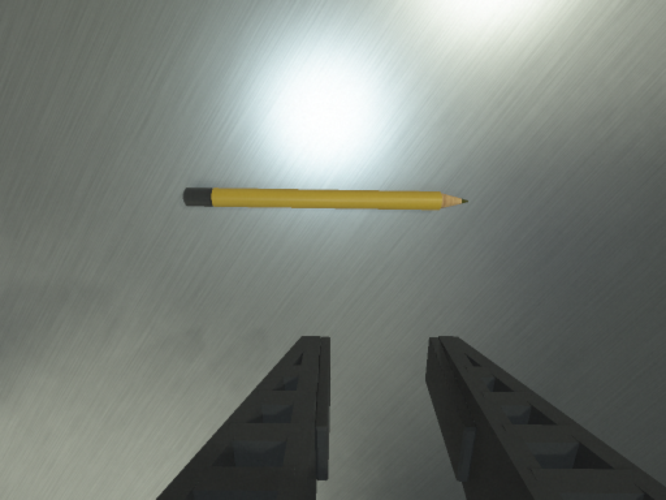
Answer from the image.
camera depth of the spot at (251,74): 18.1 centimeters
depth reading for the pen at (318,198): 19.3 centimeters
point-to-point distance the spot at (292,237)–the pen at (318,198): 2.9 centimeters
